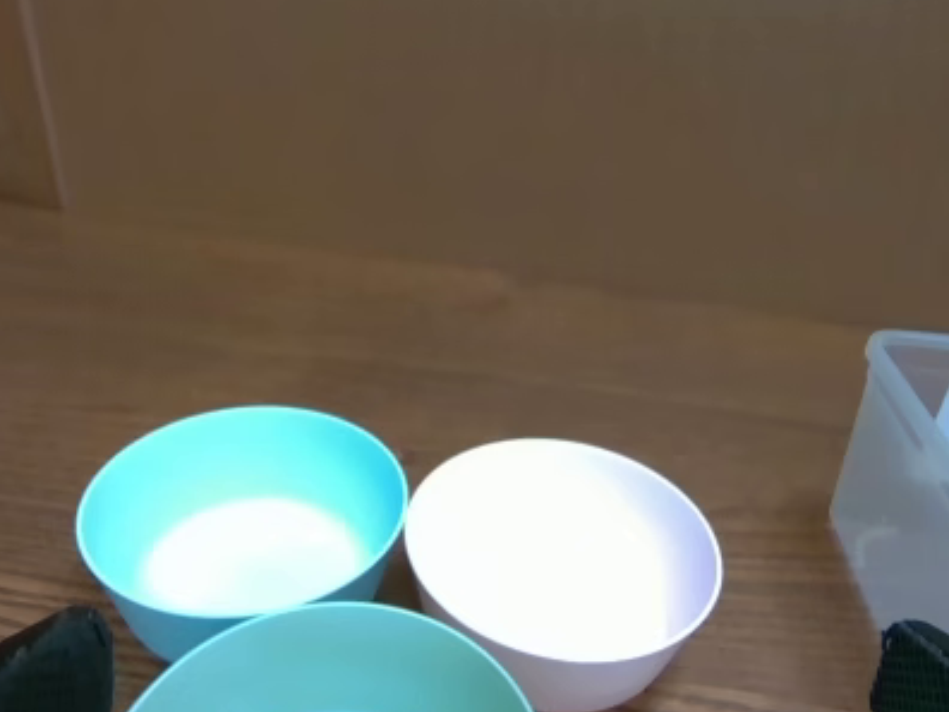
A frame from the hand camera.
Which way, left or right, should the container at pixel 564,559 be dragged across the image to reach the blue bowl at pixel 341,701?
left
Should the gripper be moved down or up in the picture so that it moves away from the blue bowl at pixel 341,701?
up
